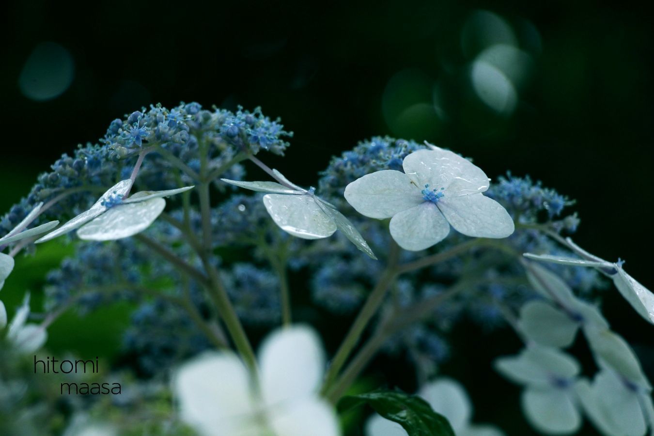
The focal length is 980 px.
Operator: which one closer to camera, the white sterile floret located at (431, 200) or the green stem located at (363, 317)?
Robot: The white sterile floret is nearer the lens.
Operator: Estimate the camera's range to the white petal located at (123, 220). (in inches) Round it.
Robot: 7 in, roughly.
